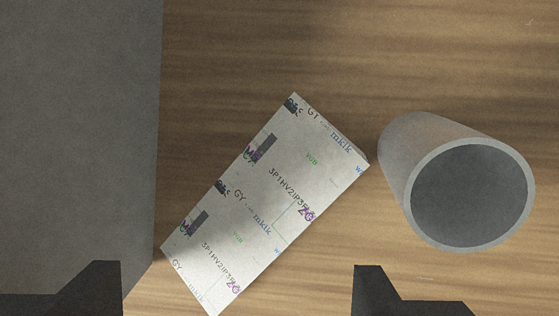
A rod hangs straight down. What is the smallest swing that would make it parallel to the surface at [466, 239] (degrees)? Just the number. 0
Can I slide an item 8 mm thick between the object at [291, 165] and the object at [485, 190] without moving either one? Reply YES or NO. NO
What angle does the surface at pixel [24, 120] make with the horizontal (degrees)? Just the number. 90
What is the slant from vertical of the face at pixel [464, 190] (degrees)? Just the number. 2
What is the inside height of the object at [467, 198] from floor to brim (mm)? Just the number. 62
